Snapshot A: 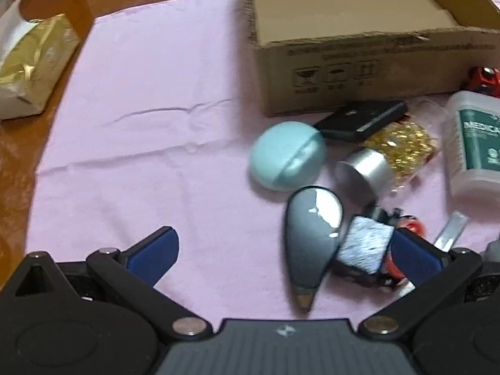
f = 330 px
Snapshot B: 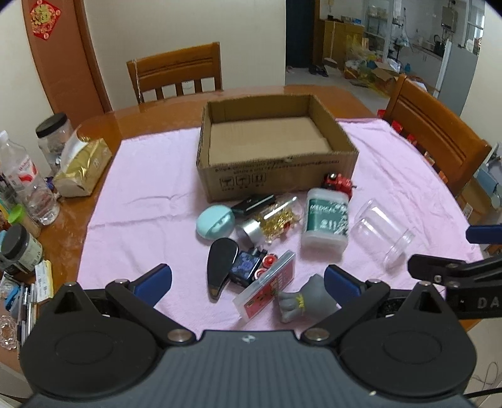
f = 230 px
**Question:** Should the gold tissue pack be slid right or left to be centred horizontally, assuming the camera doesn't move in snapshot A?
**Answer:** Right

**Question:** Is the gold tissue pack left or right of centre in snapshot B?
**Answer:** Left

